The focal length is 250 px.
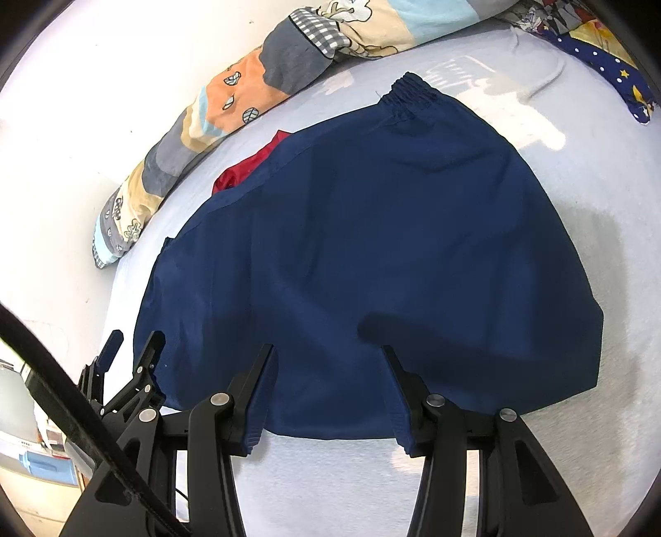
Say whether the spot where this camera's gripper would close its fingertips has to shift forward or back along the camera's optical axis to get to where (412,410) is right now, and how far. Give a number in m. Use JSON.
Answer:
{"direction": "back", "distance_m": 0.058}

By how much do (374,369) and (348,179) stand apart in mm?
157

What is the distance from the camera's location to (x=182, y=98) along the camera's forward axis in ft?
2.39

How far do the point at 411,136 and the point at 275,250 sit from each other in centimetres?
16.2

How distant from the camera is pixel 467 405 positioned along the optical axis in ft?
0.40

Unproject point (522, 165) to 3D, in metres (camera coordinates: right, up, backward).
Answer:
(0.136, 0.083, -0.122)

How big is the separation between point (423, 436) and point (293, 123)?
0.44 m

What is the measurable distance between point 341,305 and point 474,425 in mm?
131

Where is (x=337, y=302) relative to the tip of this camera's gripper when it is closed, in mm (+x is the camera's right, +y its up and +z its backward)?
(7, 23, -58)

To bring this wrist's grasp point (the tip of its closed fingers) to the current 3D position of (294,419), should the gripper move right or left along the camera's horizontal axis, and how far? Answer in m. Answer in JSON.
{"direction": "left", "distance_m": 0.027}

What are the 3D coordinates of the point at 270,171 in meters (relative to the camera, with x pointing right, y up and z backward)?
(-0.065, 0.131, -0.268)

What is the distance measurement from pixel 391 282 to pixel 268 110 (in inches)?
19.28

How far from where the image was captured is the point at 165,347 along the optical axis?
306mm

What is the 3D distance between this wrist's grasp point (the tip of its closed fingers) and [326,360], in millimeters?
56

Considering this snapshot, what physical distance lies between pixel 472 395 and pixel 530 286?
7.2 centimetres

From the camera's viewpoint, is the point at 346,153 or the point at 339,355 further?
the point at 346,153

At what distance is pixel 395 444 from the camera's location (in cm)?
13.8

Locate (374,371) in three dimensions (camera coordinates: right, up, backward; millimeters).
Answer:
(32, -58, -161)

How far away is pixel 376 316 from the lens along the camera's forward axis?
168 mm

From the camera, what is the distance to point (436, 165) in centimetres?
16.9

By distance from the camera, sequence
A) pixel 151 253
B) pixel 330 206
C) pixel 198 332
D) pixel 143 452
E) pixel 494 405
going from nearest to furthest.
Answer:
pixel 143 452 → pixel 494 405 → pixel 330 206 → pixel 198 332 → pixel 151 253

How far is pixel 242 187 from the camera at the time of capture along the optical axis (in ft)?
0.98

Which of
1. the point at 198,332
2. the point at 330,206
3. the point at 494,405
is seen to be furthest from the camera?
the point at 198,332

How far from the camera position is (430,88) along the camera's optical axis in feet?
0.59

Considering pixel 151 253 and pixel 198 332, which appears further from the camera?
pixel 151 253

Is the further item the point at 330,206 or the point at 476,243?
the point at 330,206

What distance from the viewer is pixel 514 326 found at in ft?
0.36
